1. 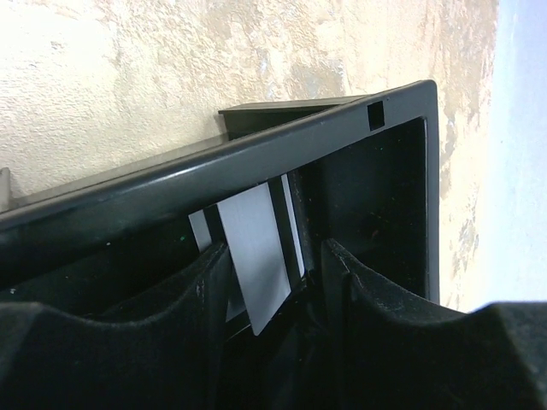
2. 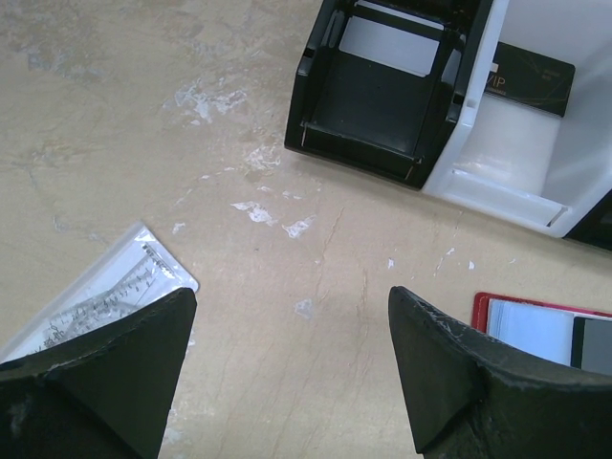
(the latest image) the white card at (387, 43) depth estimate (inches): 13.7
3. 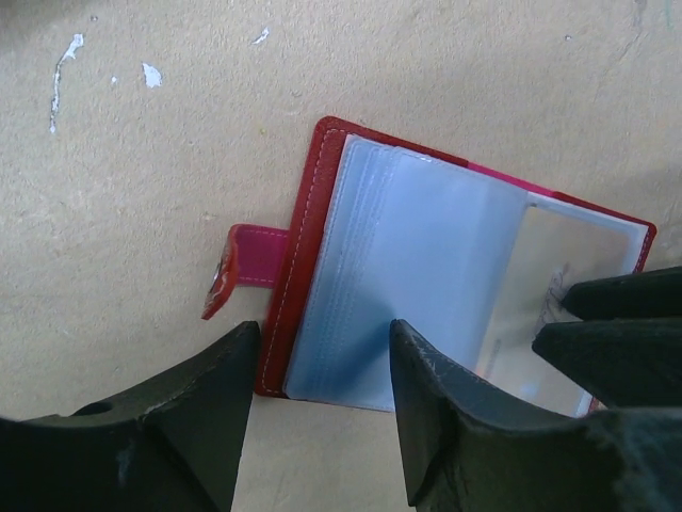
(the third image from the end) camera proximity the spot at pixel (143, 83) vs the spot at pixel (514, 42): spot at pixel (143, 83)
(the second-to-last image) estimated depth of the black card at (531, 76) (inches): 13.5
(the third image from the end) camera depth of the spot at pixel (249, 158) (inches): 2.8
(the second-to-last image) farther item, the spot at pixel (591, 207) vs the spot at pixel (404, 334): spot at pixel (591, 207)
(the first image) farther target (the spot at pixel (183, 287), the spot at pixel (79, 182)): spot at pixel (79, 182)
